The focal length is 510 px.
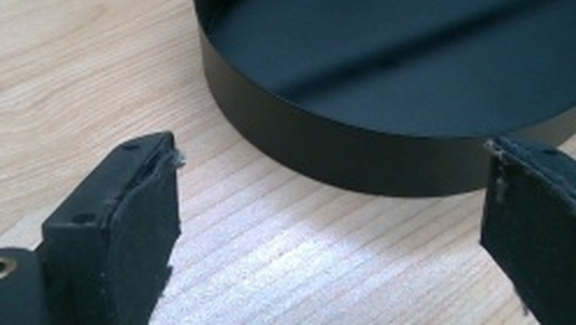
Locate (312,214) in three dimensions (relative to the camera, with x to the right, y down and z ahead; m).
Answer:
(0.008, 0.016, 0.159)

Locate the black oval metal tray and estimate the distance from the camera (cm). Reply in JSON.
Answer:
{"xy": [488, 35], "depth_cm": 21.4}

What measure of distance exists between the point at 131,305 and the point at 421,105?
5.50 inches

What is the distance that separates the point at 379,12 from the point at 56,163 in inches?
5.73

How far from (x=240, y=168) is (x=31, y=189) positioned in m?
0.068

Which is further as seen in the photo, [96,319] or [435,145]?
[435,145]

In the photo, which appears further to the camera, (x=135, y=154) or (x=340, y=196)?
(x=340, y=196)

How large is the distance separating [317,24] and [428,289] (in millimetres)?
121

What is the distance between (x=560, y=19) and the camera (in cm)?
22.2

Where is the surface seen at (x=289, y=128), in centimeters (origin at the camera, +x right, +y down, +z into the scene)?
(0.0, -1.0, 15.4)

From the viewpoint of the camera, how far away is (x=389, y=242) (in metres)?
0.154

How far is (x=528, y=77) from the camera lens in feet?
0.651

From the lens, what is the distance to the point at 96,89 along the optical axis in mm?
191

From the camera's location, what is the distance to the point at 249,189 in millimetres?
165

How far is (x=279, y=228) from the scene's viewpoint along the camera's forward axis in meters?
0.156

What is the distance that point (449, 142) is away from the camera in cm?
14.1

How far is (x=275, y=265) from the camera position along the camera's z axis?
0.488ft
